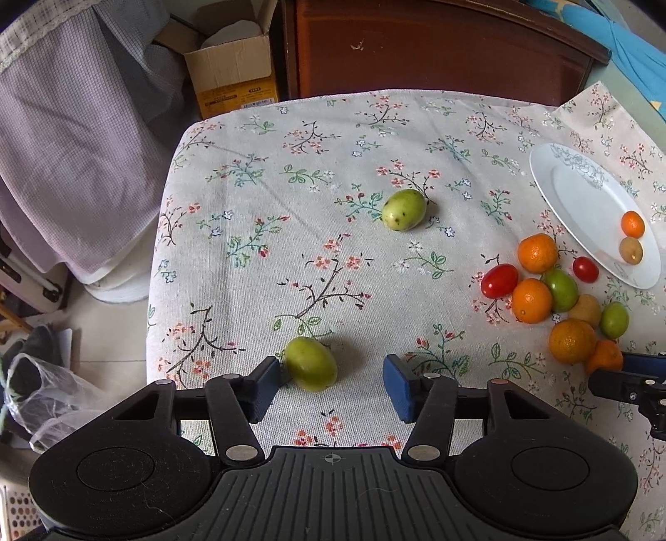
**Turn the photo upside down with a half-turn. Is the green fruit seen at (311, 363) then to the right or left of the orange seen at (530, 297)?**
right

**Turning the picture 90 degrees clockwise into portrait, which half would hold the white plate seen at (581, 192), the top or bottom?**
bottom

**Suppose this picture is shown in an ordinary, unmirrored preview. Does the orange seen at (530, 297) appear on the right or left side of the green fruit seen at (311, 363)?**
right

